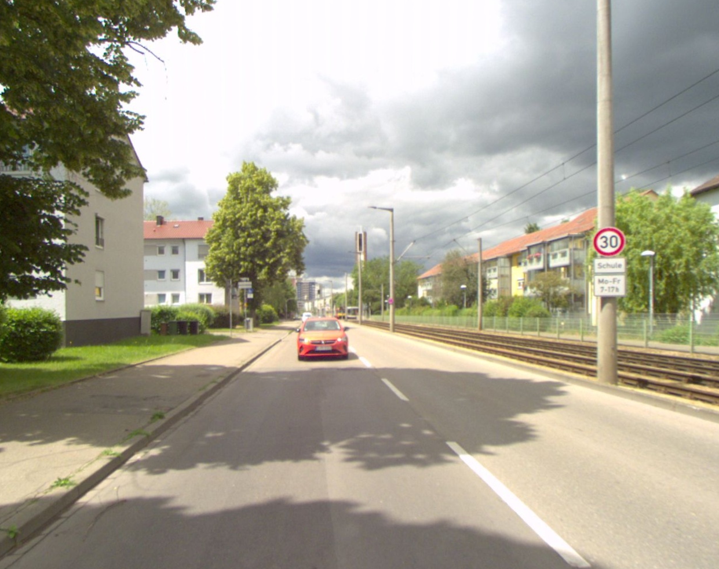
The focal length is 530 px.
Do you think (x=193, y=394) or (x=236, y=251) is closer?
(x=193, y=394)

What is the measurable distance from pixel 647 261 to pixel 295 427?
26.0m

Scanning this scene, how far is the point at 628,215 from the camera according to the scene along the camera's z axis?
3000 cm

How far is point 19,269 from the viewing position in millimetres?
8459

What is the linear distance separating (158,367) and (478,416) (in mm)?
10159

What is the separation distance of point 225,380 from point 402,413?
5319 mm

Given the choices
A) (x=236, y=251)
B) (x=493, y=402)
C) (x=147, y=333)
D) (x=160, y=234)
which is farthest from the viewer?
(x=160, y=234)

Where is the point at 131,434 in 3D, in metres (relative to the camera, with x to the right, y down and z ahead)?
(-3.18, 2.06, 6.93)

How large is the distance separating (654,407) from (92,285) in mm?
21995

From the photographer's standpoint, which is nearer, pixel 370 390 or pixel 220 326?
pixel 370 390

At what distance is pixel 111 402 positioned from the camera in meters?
9.11

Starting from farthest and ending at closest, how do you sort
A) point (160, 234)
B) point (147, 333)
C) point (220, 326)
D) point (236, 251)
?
point (160, 234), point (236, 251), point (220, 326), point (147, 333)

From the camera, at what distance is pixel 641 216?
28.8 m

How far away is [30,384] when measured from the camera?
10891mm

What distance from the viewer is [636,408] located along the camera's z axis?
28.4ft

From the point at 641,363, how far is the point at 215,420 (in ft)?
45.3

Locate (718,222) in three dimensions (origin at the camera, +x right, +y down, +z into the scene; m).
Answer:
(20.28, -3.40, 32.39)

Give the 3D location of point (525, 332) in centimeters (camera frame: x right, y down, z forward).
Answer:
(1006, 304, 3355)

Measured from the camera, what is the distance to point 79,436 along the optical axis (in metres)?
6.70

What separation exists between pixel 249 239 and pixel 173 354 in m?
32.0

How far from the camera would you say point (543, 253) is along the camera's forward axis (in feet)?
175

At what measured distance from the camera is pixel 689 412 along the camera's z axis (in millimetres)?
8909
